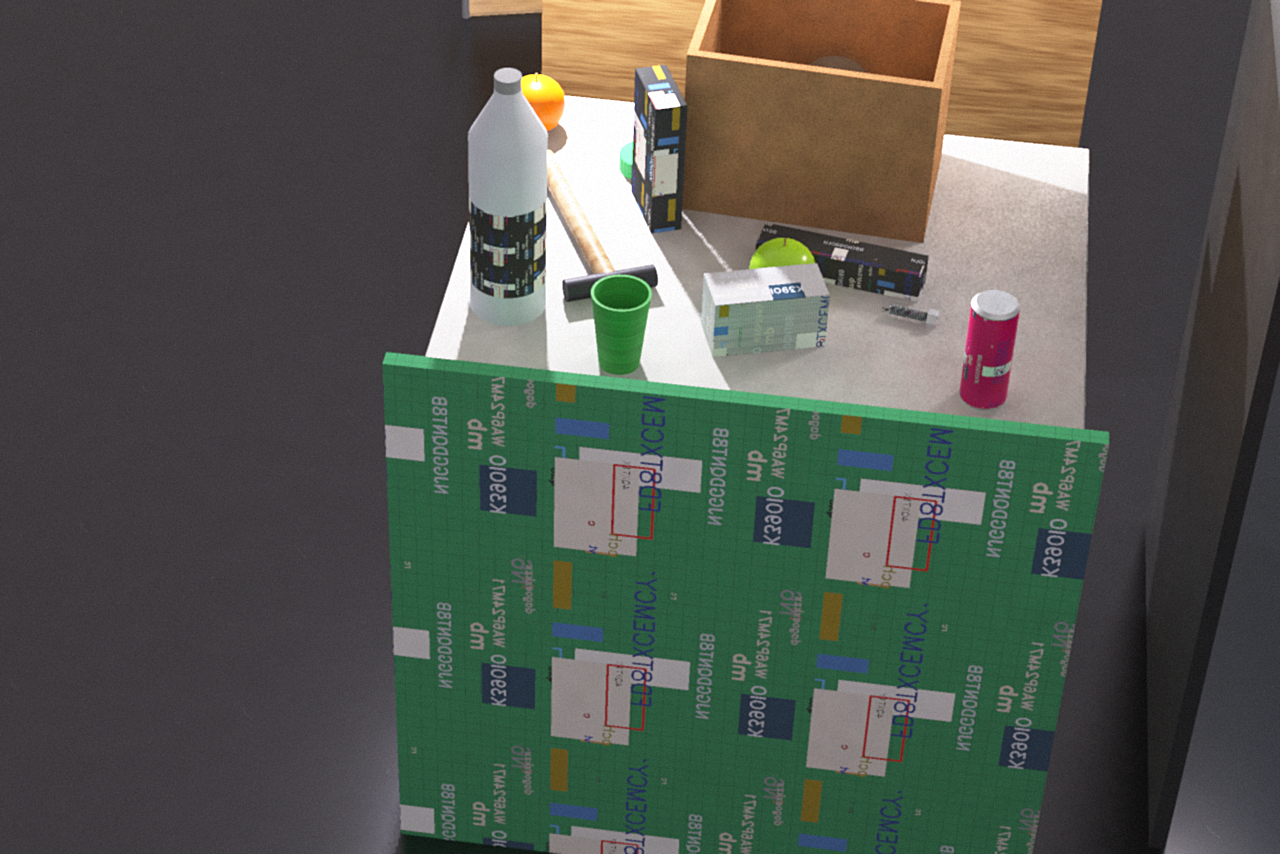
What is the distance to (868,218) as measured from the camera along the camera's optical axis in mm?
3228

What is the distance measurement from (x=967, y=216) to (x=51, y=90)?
192.7cm

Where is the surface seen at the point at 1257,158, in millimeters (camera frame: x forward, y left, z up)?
(3041, -700, 304)

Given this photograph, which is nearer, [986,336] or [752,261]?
[986,336]

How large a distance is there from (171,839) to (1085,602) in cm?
127.1

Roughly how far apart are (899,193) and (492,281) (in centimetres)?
51.2

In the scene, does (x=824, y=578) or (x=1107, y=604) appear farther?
(x=1107, y=604)

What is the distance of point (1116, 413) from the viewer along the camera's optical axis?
3.985 meters

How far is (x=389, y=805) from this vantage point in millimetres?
3347

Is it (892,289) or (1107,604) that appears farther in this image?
(1107,604)

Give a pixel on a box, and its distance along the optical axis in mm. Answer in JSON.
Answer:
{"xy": [858, 262], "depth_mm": 3136}

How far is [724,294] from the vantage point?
302.0 centimetres

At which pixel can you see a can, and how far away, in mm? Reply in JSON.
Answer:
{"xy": [989, 349], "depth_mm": 2935}

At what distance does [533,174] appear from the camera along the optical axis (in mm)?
2963

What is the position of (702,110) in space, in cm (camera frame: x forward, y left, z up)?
(317.9, -7.4, 37.5)

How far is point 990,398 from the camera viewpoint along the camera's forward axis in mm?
2979

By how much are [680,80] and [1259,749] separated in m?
1.216

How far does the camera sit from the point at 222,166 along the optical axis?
4.406m

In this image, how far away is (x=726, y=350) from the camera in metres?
3.049
